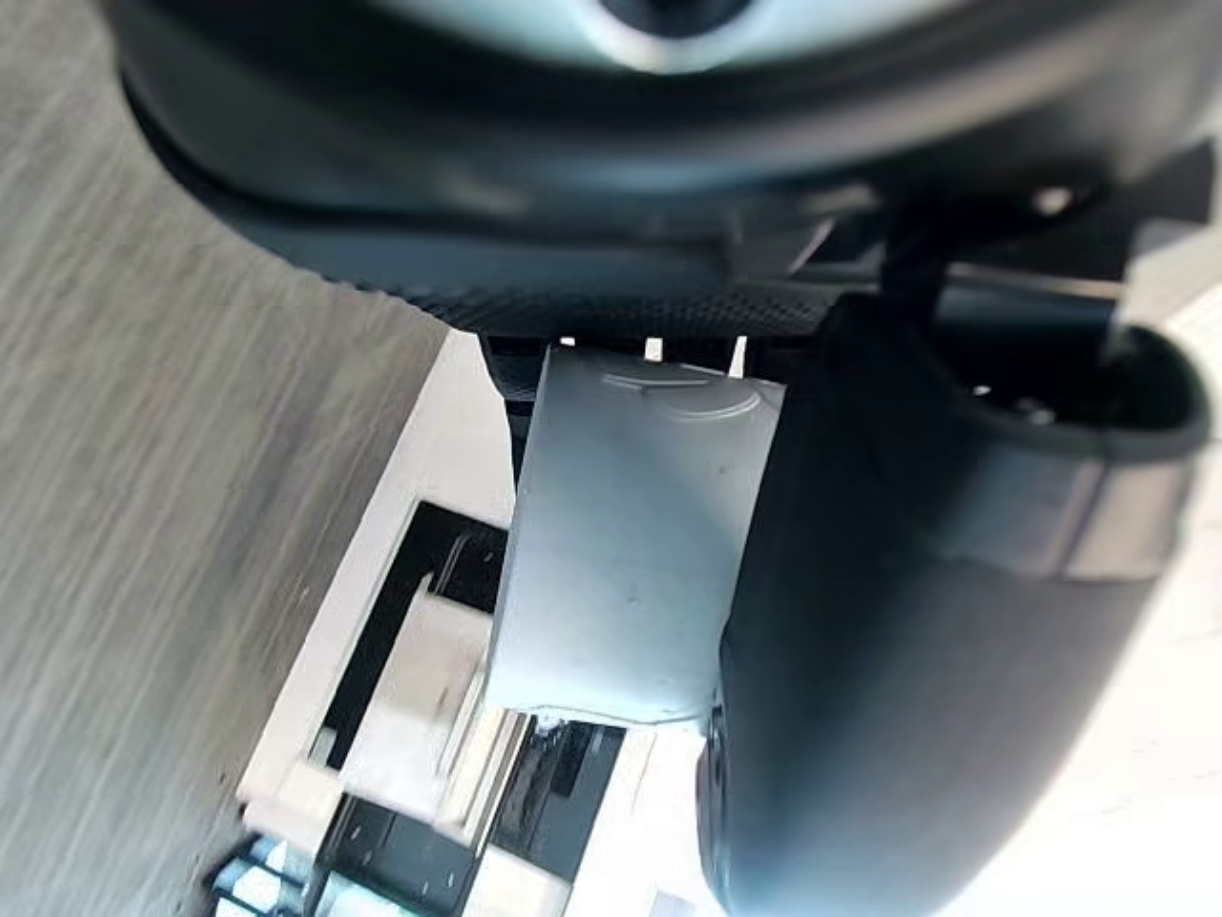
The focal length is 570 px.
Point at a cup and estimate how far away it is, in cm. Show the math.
Location: (640, 554)
Endpoints: (593, 723), (665, 364)
Size in the image = sqrt((665 - 593)^2 + (723 - 364)^2) = 366 px
Actual size: about 6.0 cm
Depth = focal length * actual size / size in the image = 570 * 6.0 / 366 = 9.3 cm
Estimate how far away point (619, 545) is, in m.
0.090
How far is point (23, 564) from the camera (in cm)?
70.5
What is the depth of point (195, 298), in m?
0.807
